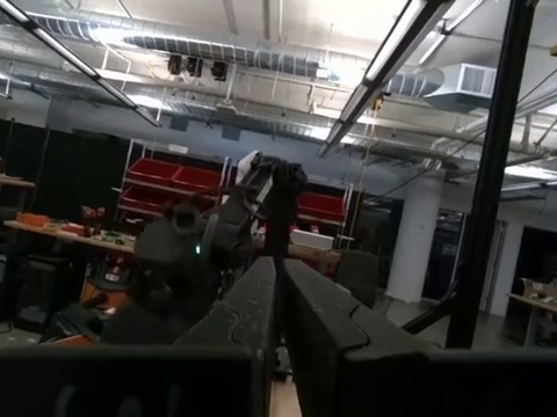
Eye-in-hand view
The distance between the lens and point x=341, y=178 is 496.1 centimetres.
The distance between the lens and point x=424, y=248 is 483.3 centimetres.
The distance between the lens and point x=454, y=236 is 489.5 centimetres.
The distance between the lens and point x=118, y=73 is 422.6 centimetres.
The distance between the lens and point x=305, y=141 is 501.1 centimetres.
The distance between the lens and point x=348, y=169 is 498.8 centimetres.
